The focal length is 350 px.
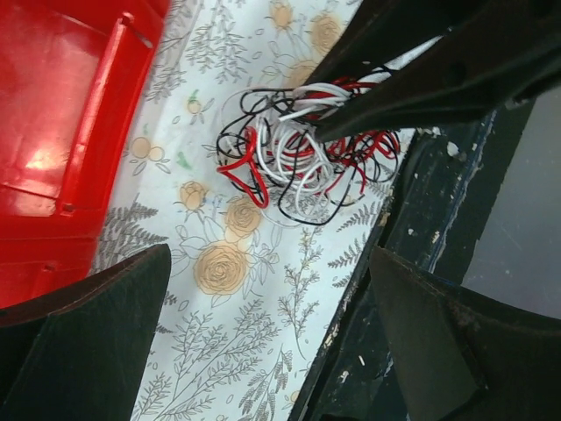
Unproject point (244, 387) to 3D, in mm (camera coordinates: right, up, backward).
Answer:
(-23, -137, -271)

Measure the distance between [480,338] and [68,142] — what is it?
21.4cm

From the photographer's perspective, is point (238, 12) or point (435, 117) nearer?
point (435, 117)

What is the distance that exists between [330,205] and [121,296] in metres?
0.202

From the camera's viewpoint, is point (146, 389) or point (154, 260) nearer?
point (154, 260)

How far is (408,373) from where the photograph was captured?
0.349 feet

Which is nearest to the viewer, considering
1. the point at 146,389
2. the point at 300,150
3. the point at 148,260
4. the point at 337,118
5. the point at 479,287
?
the point at 148,260

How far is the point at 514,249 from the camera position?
39.7 cm

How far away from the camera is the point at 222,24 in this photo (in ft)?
0.727

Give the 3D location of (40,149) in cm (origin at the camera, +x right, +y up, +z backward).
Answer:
(-13.0, 3.6, -19.0)

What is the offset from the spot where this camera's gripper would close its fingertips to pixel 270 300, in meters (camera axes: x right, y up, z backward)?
(-0.001, -0.050, -0.119)

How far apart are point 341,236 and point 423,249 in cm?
10.3

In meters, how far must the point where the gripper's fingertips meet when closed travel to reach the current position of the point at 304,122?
0.068

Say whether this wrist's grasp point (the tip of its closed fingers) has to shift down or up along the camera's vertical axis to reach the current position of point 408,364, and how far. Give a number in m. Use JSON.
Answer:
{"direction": "down", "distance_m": 0.029}

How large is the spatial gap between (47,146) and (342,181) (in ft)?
0.668

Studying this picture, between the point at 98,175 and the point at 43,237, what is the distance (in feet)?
0.130

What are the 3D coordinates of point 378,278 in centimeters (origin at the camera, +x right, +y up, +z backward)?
(4.2, -2.6, -13.8)

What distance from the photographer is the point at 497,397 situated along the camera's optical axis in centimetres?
6.7

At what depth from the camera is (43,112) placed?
18.8 cm

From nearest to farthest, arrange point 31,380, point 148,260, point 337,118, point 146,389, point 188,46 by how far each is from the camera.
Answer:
point 31,380, point 148,260, point 337,118, point 188,46, point 146,389

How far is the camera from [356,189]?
28.7 centimetres

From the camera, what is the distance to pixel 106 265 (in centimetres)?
21.5

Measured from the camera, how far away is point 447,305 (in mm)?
85

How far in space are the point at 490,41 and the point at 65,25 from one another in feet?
0.667

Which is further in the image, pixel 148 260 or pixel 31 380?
pixel 148 260

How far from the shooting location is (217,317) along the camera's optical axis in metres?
0.252

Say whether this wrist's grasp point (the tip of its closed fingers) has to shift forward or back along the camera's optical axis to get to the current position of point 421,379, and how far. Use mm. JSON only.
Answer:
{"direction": "back", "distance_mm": 51}
